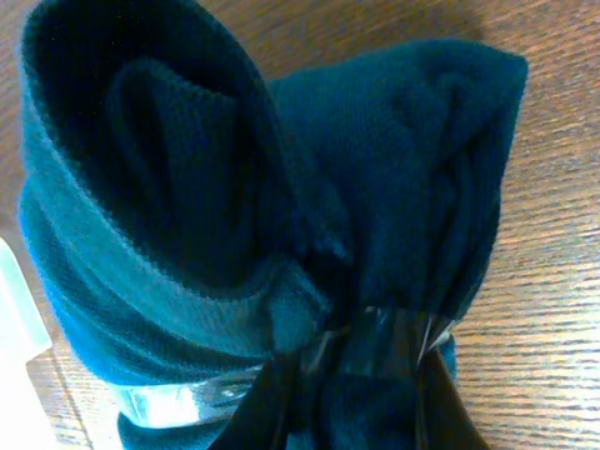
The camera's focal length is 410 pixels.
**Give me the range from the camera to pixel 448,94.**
9 cm.

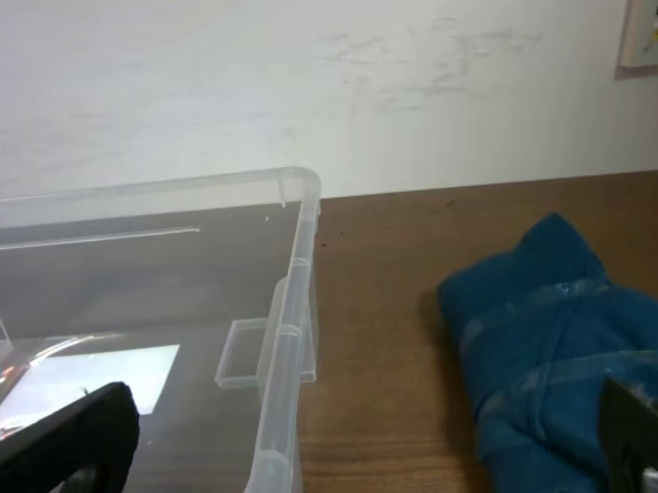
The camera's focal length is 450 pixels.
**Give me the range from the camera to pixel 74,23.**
53 cm.

